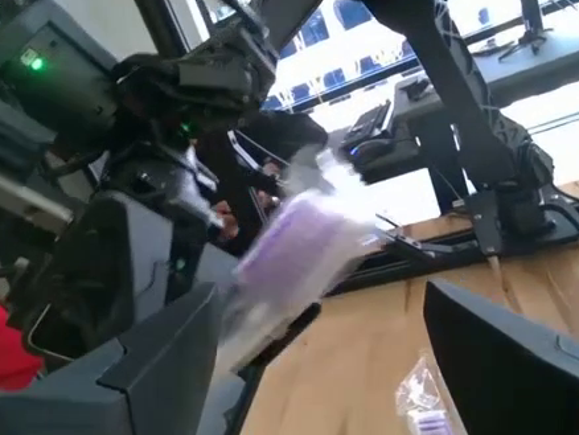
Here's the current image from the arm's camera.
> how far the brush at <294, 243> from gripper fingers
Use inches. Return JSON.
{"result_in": 0.9}
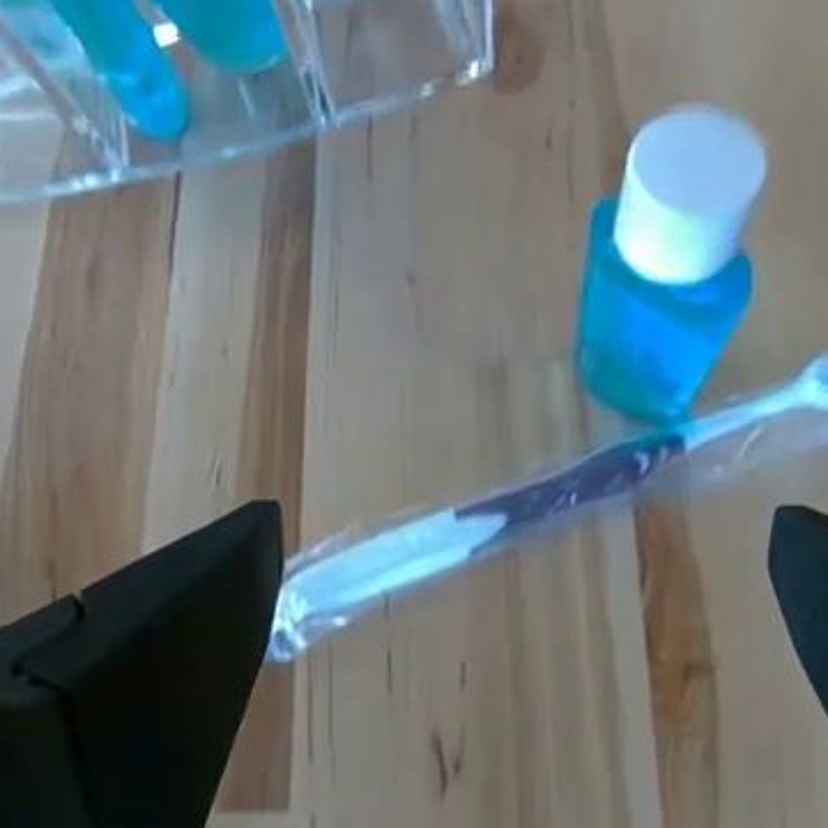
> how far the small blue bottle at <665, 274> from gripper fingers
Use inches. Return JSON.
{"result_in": 2.4}
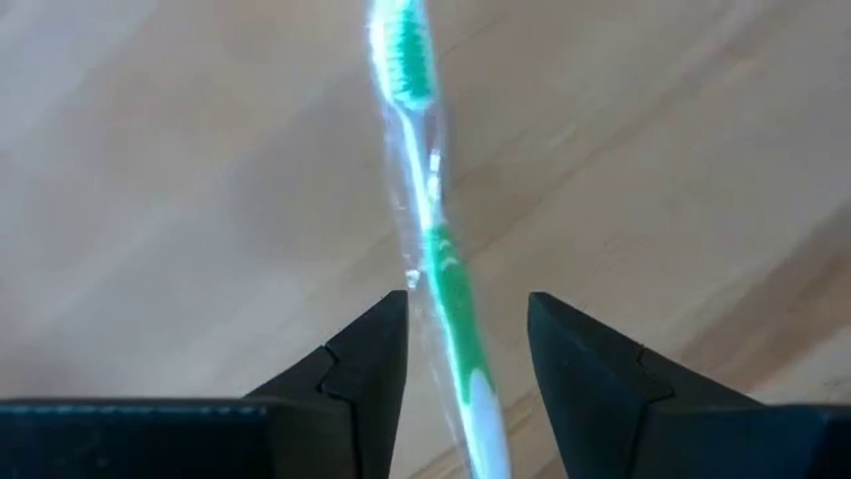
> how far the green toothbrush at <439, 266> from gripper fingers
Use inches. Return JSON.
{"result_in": 1.2}
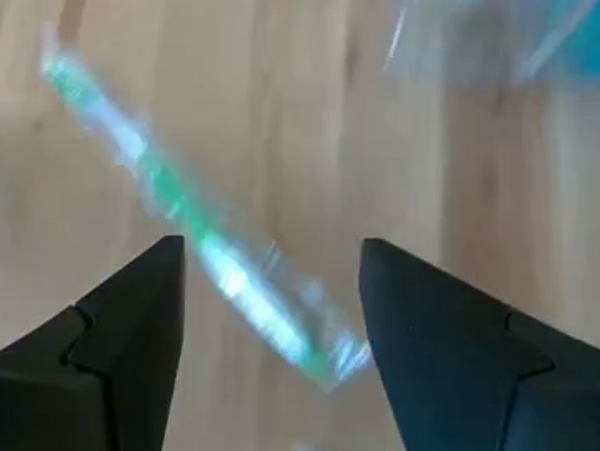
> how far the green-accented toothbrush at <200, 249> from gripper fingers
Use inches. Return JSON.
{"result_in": 5.0}
